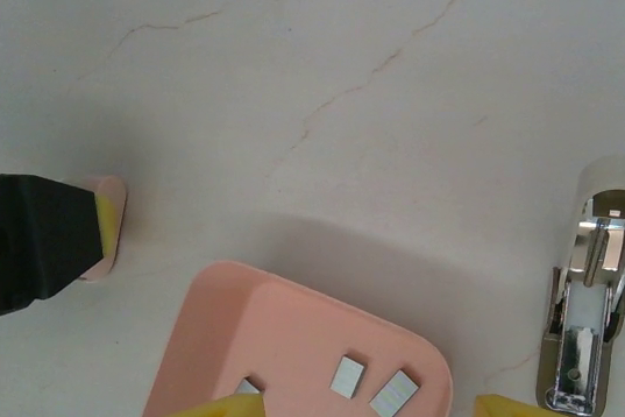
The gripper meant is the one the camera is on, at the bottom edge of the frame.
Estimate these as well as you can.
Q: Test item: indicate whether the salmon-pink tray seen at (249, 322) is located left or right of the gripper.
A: Left.
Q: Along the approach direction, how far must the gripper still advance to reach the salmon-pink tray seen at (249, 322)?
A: Around 13.4 cm.
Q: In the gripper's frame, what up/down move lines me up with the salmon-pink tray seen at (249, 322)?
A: Down by 7.2 cm.
